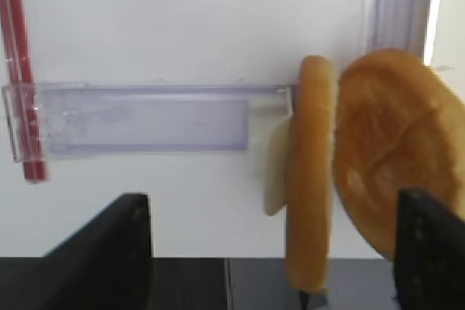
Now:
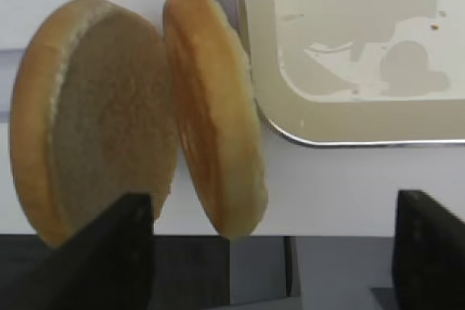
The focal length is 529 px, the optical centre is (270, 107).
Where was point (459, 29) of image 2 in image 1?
out of view
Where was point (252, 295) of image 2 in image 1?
[258, 301]
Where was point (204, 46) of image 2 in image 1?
[444, 110]
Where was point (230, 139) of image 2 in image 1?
out of view
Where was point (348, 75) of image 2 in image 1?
out of view
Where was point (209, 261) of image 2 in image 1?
[181, 265]
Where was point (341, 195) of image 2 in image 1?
hidden
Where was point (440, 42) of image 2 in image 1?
out of view
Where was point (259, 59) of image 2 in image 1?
hidden
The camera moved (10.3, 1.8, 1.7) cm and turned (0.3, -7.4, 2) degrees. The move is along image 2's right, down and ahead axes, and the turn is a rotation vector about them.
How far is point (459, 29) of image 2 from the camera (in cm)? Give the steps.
In image 1: out of view, so can't triangulate
Depth ~ 21.4 cm
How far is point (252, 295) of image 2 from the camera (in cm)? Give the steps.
In image 1: (258, 301)
Lens distortion: small
Corrected for the turn = (258, 301) rotated by (-0.3, 7.4, -2) degrees = (333, 304)
Shift in x = 333 - 252 = 81 px
Pixels from centre = 333 - 270 = 63 px
Depth = (focal length * move right - pixels from centre * move ahead) / shift = (529 * 10.3 - 63 * 1.7) / 81 = (5448.7 - 107.1) / 81 = 5341.6 / 81 = 65.9 cm
